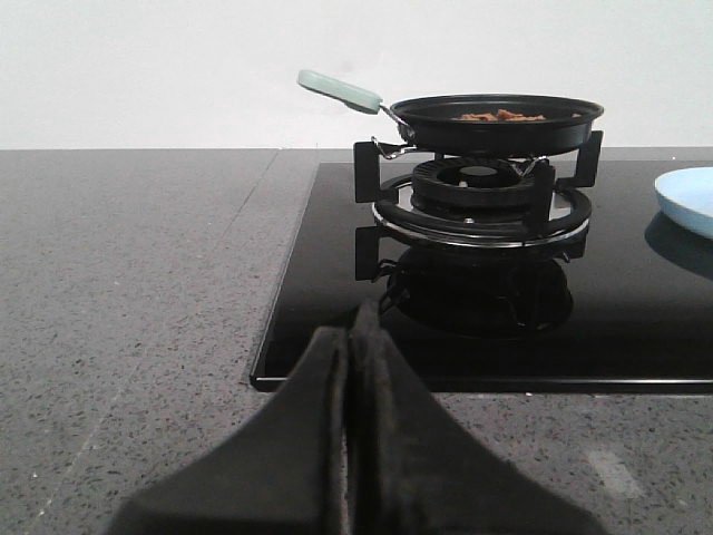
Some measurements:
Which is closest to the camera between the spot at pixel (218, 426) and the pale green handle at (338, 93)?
spot at pixel (218, 426)
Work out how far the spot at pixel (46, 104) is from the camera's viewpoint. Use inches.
28
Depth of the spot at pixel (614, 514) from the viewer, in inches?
7
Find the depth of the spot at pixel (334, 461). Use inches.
3
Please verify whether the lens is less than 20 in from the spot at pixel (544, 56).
No
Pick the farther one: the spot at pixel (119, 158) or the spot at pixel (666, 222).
spot at pixel (119, 158)
